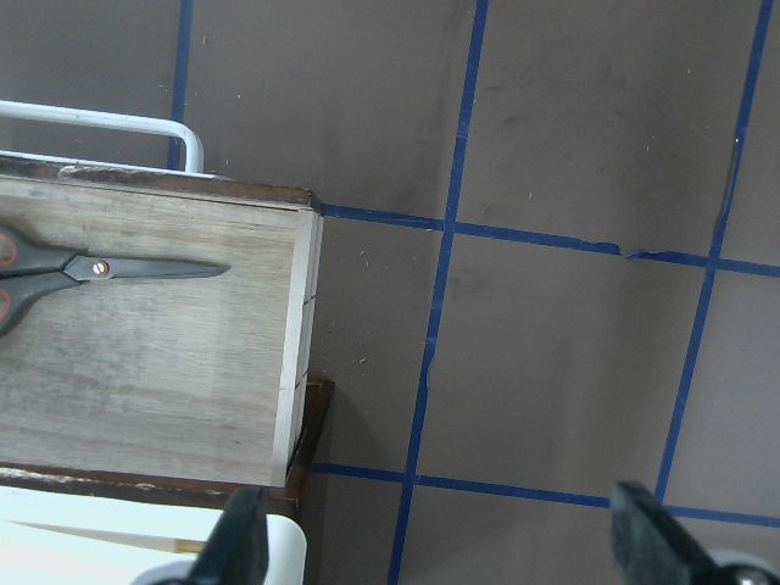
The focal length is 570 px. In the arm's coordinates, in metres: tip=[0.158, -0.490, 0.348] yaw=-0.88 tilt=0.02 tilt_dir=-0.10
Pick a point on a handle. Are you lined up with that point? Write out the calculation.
Handle: pixel (20, 110)
Going straight down, the gripper lands at: (403, 324)
Offset right in the picture ≈ -0.231 m
Offset up in the picture ≈ 0.158 m
Picture right, in the arm's axes = (cos(yaw), sin(yaw)) = (cos(-0.88), sin(-0.88)) = (0.637, -0.771)
Picture up, in the arm's axes = (-sin(yaw), cos(yaw)) = (0.771, 0.637)
Move = offset right · picture right + offset up · picture up = -0.231 · (0.637, -0.771) + 0.158 · (0.771, 0.637) = (-0.025, 0.279) m
Goal = tip + move = (0.158, -0.490) + (-0.025, 0.279) = (0.133, -0.211) m
Distance to move = √((-0.025)² + 0.279²) = 0.280 m
Lined up (within 0.02 m)? 0.280 ≥ 0.02, so no
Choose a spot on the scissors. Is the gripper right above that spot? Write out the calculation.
Scissors: pixel (37, 271)
Going straight down, the gripper lands at: (403, 324)
Offset right in the picture ≈ -0.243 m
Offset up in the picture ≈ 0.061 m
Picture right, in the arm's axes = (cos(yaw), sin(yaw)) = (cos(-0.88), sin(-0.88)) = (0.637, -0.771)
Picture up, in the arm's axes = (-sin(yaw), cos(yaw)) = (0.771, 0.637)
Move = offset right · picture right + offset up · picture up = -0.243 · (0.637, -0.771) + 0.061 · (0.771, 0.637) = (-0.108, 0.226) m
Goal = tip + move = (0.158, -0.490) + (-0.108, 0.226) = (0.050, -0.264) m
Distance to move = √((-0.108)² + 0.226²) = 0.250 m
Lined up (within 0.02 m)? 0.250 ≥ 0.02, so no
